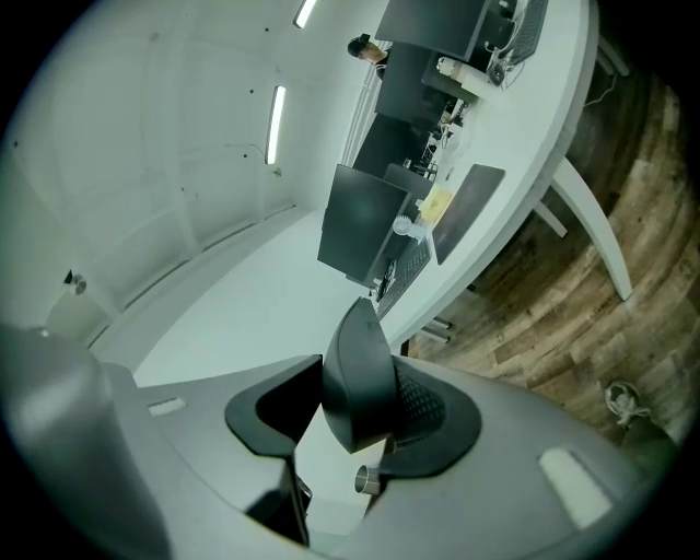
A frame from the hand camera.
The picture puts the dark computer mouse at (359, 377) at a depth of 8.1 centimeters.
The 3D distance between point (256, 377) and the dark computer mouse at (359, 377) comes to 5.2 centimeters.
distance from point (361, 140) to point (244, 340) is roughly 192.7 centimeters
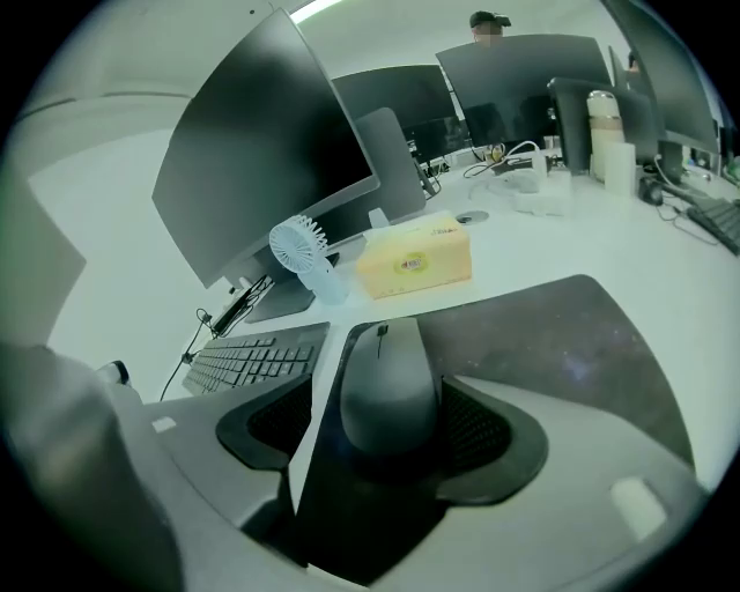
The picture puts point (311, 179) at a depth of 19.3 centimeters.
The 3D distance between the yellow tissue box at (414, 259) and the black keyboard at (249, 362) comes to 24.4 centimeters.
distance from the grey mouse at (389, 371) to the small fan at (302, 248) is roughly 16.7 centimeters
